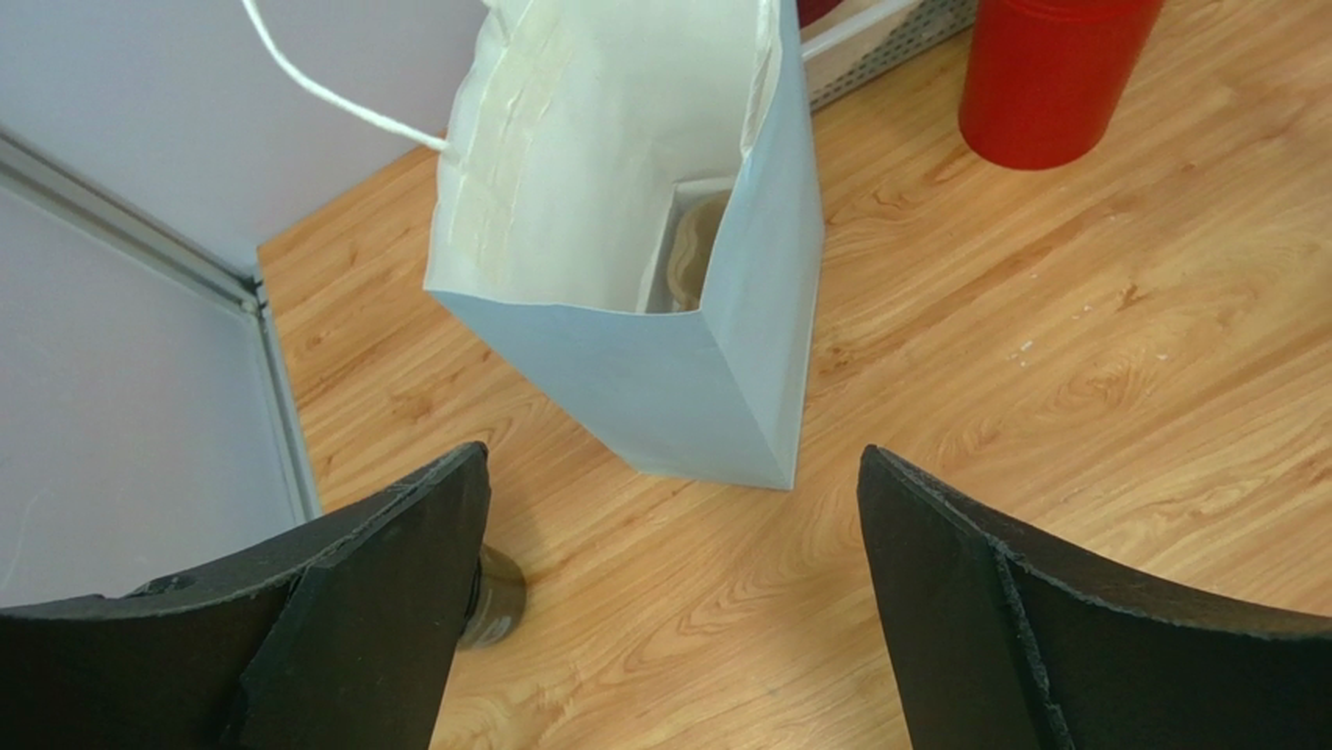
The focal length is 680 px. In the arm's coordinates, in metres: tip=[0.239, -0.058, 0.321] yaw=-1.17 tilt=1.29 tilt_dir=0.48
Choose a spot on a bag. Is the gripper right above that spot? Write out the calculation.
Bag: pixel (630, 108)
Where the gripper would land: (807, 597)
Offset right in the image: about -0.078 m
Offset up in the image: about 0.284 m
Image right, in the arm's axes = (cos(yaw), sin(yaw)) = (cos(-1.17), sin(-1.17)) = (0.390, -0.921)
Image up, in the arm's axes = (-sin(yaw), cos(yaw)) = (0.921, 0.390)
Move = offset right * image right + offset up * image up = -0.078 * (0.390, -0.921) + 0.284 * (0.921, 0.390) = (0.231, 0.183) m
New position = tip + move = (0.239, -0.058) + (0.231, 0.183) = (0.470, 0.125) m
Distance to move = sqrt(0.231^2 + 0.183^2) = 0.295 m
Lined up (within 0.02 m)? 0.295 >= 0.02, so no
